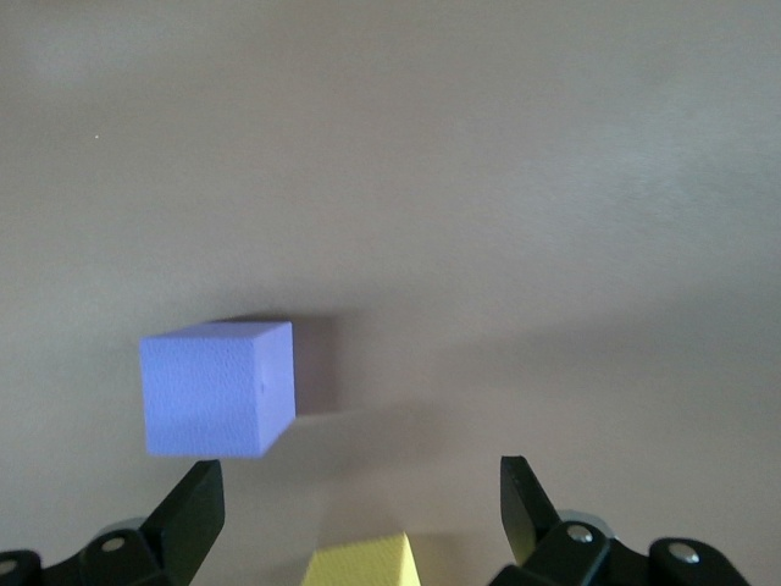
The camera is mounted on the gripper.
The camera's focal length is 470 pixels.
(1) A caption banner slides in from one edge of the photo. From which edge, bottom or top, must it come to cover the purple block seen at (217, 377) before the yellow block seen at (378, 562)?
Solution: top
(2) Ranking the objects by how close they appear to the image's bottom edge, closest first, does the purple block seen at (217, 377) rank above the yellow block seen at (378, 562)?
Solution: no
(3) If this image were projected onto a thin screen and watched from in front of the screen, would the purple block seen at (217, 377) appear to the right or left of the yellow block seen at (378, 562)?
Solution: left
